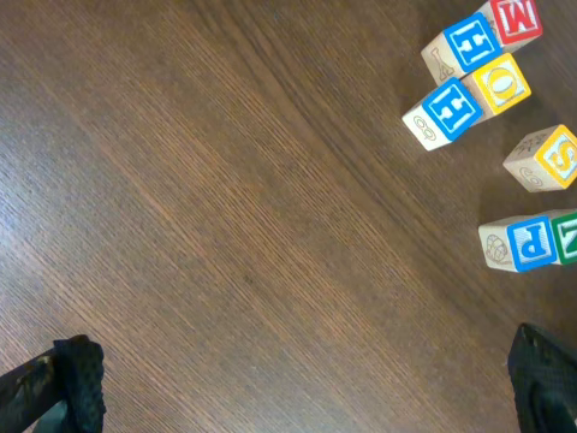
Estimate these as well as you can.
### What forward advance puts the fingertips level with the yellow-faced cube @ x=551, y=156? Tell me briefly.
Around 7 inches to go.

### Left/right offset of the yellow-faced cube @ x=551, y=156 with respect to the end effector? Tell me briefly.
Should be 6 inches right.

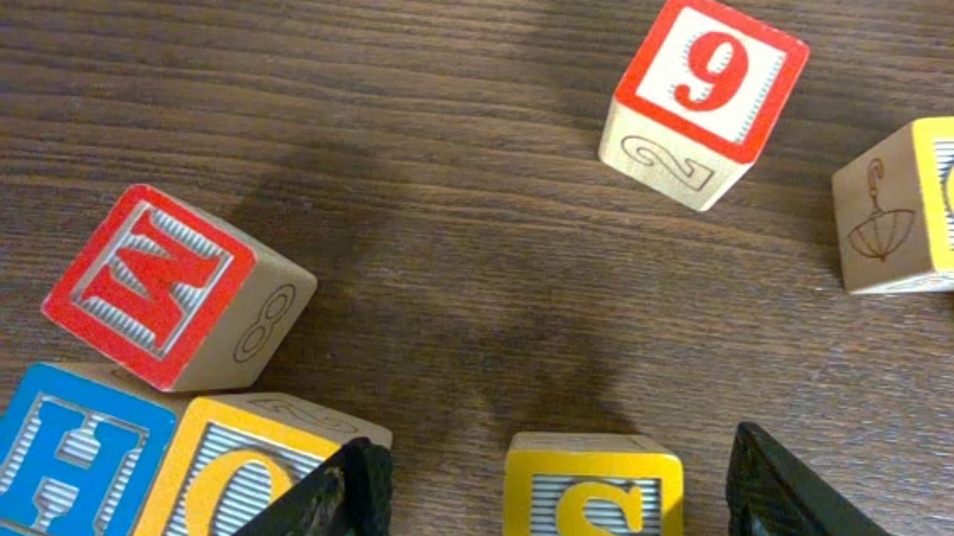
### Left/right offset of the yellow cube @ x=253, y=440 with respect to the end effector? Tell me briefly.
Should be 2 inches left.

